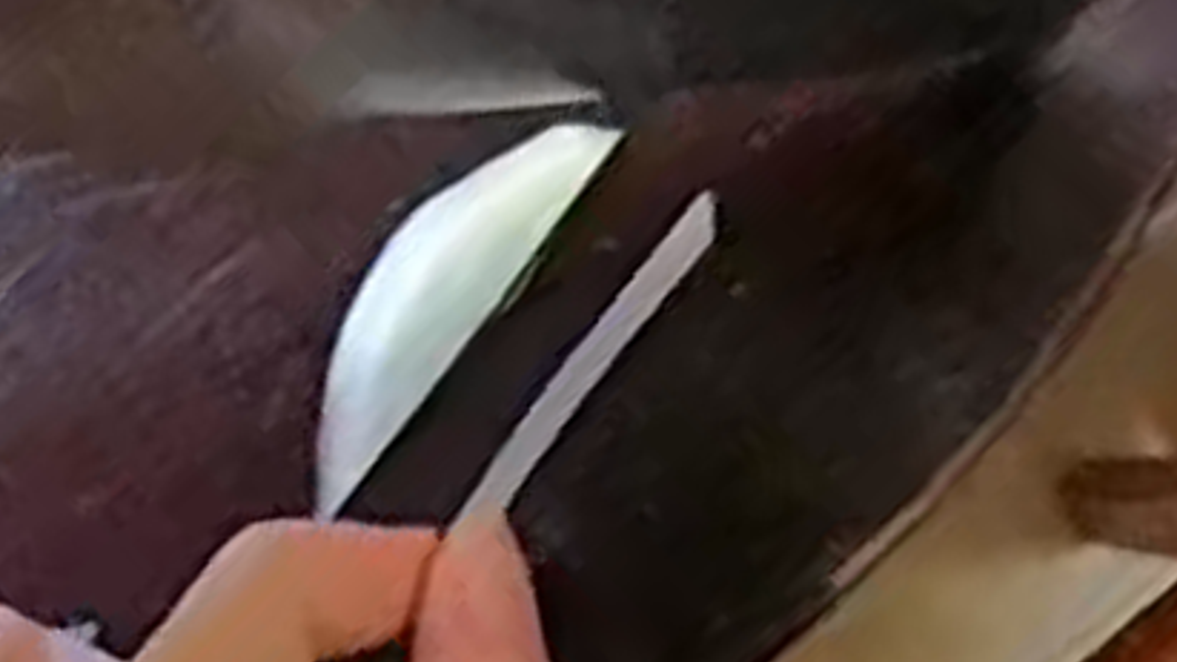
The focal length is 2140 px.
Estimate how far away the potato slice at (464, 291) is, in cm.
21.3
